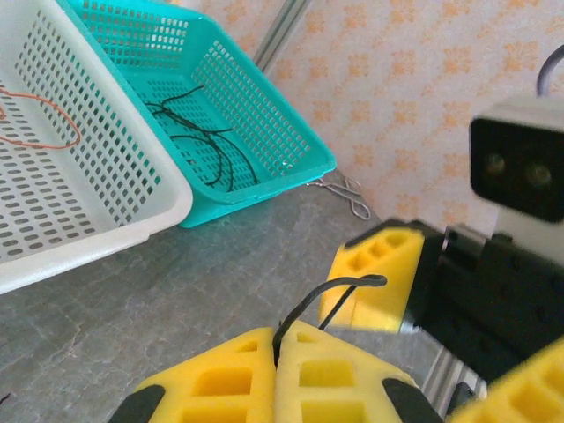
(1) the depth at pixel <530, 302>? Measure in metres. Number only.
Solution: 0.145
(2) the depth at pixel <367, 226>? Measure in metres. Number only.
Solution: 0.652
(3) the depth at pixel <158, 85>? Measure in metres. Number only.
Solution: 0.555
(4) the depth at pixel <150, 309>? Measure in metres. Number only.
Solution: 0.333
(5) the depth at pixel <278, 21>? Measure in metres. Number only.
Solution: 0.769
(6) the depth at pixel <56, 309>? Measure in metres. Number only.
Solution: 0.289
